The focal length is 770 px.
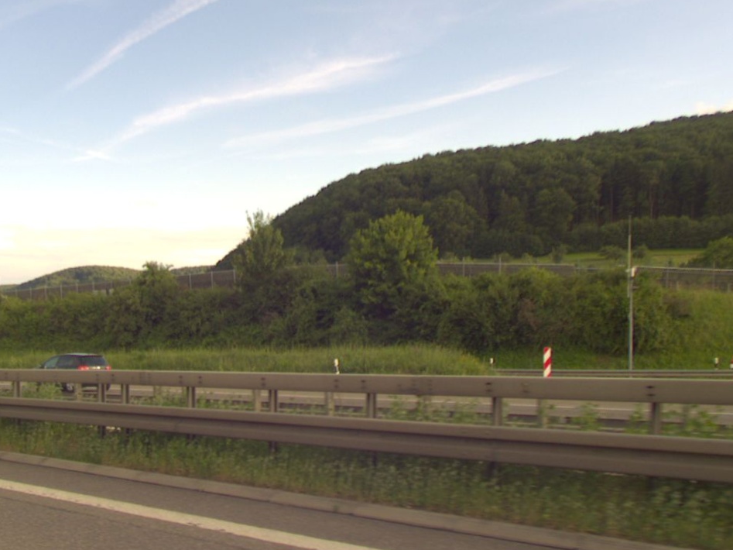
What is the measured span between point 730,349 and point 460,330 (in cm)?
1415

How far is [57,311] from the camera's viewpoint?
68009mm

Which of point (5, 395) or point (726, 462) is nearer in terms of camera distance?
point (726, 462)

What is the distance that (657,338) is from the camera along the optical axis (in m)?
45.1

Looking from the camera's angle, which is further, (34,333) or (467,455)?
(34,333)

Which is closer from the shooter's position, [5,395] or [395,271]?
[5,395]

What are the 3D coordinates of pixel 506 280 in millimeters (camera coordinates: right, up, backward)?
(8209, -362, -48278)

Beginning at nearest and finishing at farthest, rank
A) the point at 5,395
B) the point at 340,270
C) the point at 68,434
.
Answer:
1. the point at 68,434
2. the point at 5,395
3. the point at 340,270

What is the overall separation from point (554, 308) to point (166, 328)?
99.1 feet

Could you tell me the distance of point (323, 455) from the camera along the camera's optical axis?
8.18 meters

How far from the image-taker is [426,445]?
282 inches

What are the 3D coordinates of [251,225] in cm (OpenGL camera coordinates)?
(-900, 378, -5970)

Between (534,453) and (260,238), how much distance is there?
175 ft

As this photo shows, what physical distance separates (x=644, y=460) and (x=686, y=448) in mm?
312

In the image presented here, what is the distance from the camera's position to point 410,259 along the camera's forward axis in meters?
53.7

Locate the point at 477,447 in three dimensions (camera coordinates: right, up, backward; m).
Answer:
(0.96, -1.48, -6.92)

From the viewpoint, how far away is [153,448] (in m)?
9.08

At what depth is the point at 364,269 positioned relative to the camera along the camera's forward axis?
5180cm

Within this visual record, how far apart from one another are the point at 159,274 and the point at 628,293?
3808 cm

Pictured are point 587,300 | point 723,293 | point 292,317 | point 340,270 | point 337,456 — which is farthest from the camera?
point 340,270

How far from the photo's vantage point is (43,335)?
67485mm

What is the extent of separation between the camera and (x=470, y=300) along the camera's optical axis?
157ft

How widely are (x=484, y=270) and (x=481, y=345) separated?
1031cm
